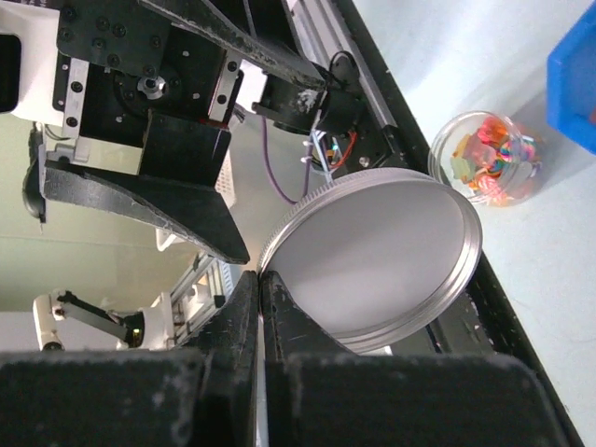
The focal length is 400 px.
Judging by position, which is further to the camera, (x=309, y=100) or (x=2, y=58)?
(x=309, y=100)

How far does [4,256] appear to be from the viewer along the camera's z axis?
5.571 feet

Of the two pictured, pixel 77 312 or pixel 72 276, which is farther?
pixel 72 276

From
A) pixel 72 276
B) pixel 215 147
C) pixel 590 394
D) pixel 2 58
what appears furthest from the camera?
pixel 72 276

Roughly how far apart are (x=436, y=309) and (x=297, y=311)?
3.68 inches

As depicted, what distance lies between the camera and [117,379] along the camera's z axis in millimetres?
32

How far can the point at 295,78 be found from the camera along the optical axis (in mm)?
162

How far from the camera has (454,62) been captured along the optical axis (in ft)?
1.543

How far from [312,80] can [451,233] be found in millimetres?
81

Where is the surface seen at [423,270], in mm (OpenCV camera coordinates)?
(50, 19, 168)

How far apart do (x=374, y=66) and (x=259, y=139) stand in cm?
30.2

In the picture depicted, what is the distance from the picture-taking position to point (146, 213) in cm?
20.8

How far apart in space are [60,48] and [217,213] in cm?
11.3

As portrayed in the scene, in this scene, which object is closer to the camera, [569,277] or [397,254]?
[397,254]

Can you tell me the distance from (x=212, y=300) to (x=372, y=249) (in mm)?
770

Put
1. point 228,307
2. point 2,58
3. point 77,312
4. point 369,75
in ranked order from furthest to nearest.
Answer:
point 77,312 → point 369,75 → point 2,58 → point 228,307

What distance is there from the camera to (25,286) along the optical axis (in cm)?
182.4

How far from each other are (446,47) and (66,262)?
6.331ft

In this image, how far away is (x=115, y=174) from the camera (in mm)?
221

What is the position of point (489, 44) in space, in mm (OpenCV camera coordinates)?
(200, -188, 438)

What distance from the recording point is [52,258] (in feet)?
5.932

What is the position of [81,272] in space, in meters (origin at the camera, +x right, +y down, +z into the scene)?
(-1.087, 0.244, 1.922)

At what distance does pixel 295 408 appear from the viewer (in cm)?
3.2
